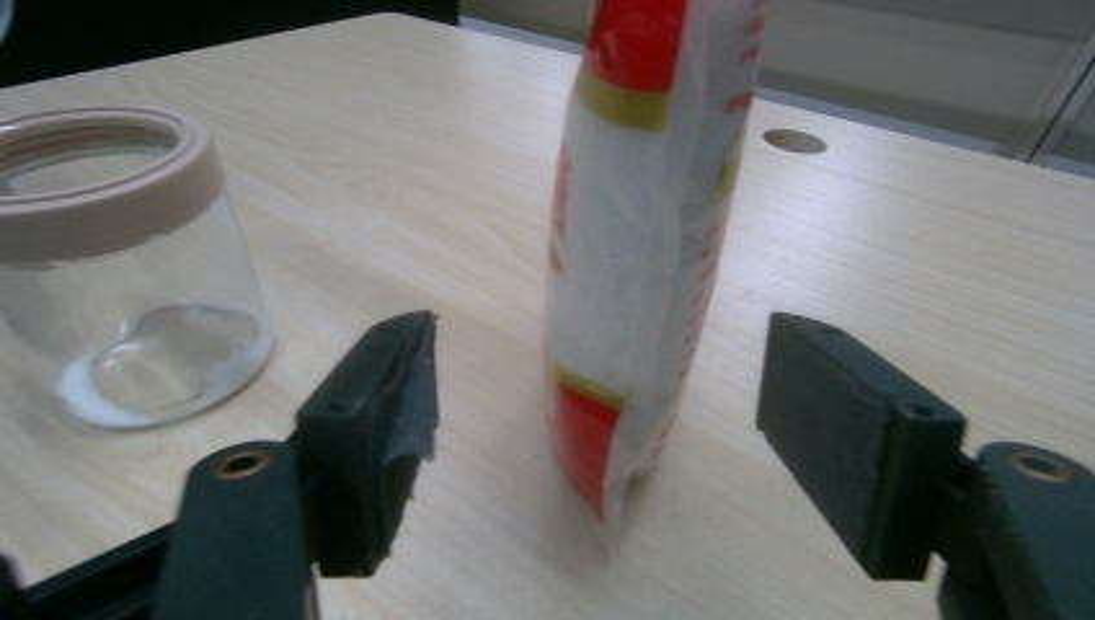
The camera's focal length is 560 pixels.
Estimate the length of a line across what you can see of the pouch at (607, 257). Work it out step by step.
Actual span ~ 4.1 cm
Edges: (548, 246), (715, 279)
Span in the image = sqrt((715 - 548)**2 + (279 - 246)**2) = 170 px
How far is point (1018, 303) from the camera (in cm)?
27.8
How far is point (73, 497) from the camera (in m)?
0.188
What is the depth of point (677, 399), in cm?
14.9
